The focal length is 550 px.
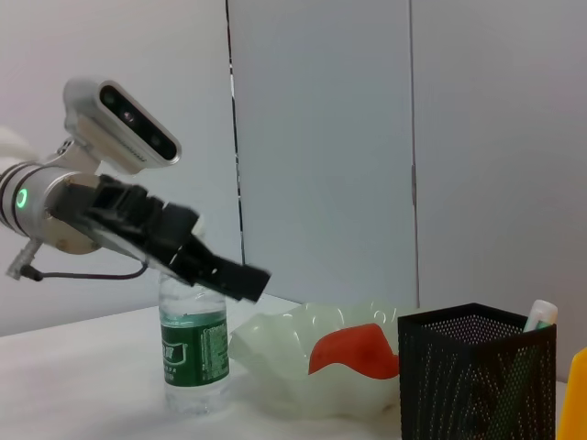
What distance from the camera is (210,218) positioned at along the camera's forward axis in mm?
964

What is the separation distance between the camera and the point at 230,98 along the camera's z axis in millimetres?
969

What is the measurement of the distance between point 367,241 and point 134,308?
1.358ft

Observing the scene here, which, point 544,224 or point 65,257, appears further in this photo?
point 65,257

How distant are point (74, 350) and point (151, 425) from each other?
267mm

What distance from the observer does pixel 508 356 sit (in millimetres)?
336

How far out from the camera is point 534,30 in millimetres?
526

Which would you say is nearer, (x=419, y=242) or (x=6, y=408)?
(x=6, y=408)

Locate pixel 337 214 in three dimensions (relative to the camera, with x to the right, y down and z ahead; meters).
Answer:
(0.053, -0.010, 0.785)

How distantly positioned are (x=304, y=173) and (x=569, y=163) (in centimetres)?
40.0

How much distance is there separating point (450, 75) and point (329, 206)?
26.4cm

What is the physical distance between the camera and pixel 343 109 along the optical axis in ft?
2.46

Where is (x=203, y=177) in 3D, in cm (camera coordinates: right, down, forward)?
(-16.5, -7.5, 95.1)

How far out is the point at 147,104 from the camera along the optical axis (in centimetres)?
89.1

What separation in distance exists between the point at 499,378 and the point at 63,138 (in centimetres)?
71.3

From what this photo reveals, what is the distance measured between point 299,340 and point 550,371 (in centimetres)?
30.4

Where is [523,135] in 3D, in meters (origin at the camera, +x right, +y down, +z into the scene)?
(0.219, -0.084, 0.548)

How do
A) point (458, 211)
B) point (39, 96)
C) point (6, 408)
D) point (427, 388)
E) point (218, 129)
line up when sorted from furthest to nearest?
point (218, 129) → point (39, 96) → point (458, 211) → point (6, 408) → point (427, 388)

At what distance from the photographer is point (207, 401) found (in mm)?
501

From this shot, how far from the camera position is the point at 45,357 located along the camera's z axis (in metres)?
0.69

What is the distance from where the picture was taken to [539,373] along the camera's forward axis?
34.9 centimetres

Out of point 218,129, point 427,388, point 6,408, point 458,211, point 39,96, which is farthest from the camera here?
point 218,129
